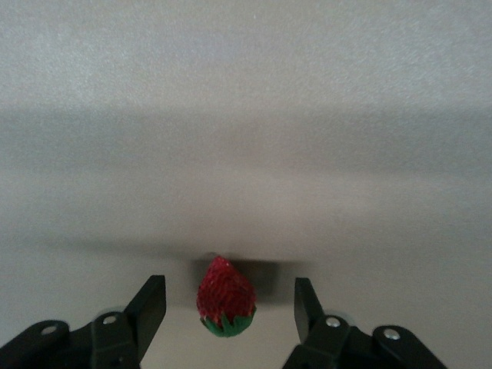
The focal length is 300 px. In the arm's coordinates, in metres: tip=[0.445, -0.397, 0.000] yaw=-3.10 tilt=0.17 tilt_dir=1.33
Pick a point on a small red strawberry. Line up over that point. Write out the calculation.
Small red strawberry: pixel (226, 299)
Going straight down, the gripper lands at: (229, 300)
Gap right in the image ≈ 0.000 m
Gap up in the image ≈ 0.012 m
Image right, in the arm's axes = (cos(yaw), sin(yaw)) = (cos(-3.10), sin(-3.10)) = (-0.999, -0.042)
Image up, in the arm's axes = (-sin(yaw), cos(yaw)) = (0.042, -0.999)
Move = gap right × image right + gap up × image up = 0.000 × (-0.999, -0.042) + 0.012 × (0.042, -0.999) = (0.001, -0.012) m
Goal = tip + move = (0.445, -0.397) + (0.001, -0.012) = (0.446, -0.409) m
Length of the move = √(0.001² + (-0.012)²) = 0.012 m
Already lined up (within 0.02 m)? 0.012 < 0.02, so yes
